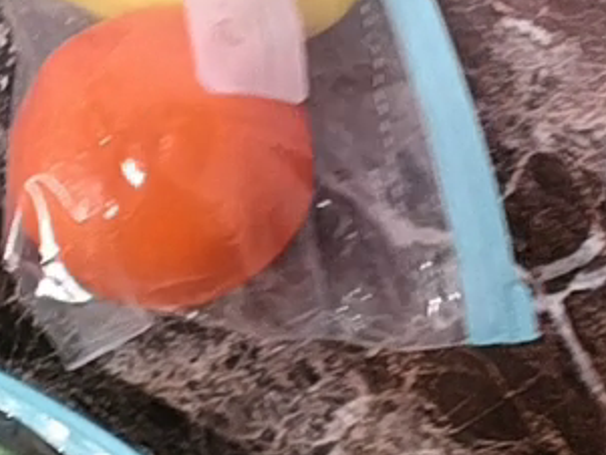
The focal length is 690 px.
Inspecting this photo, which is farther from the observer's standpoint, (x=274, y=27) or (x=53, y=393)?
(x=53, y=393)

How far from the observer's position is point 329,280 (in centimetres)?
19.7

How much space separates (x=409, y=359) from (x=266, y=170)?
0.239 ft

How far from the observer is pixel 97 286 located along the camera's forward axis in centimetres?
14.9

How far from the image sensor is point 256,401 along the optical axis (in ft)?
0.64

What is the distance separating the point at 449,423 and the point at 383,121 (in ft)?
0.29

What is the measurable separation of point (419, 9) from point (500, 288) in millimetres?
80

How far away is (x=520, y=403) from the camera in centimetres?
18.0

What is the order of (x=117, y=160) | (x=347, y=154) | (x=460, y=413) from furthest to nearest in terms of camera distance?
(x=347, y=154) → (x=460, y=413) → (x=117, y=160)

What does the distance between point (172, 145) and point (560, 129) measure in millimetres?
116

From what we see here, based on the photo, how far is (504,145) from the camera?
0.20 metres

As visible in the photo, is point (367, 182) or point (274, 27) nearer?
point (274, 27)

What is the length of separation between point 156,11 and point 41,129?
0.04 meters

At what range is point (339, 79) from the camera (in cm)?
20.8

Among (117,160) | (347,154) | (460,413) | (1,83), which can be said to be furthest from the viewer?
(1,83)

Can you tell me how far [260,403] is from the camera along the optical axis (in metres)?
0.19

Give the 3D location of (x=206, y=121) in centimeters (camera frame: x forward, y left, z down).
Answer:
(14.1, 2.0, -2.2)

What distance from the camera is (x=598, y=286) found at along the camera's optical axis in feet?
0.60

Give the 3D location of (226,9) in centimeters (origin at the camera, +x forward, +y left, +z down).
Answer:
(15.2, 1.6, -5.0)

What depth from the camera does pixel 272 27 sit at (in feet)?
0.51

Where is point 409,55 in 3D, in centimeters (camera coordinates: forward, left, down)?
(18.1, -2.9, -4.6)

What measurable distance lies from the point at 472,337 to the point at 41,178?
0.333 feet

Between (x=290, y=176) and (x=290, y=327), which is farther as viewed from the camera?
(x=290, y=327)
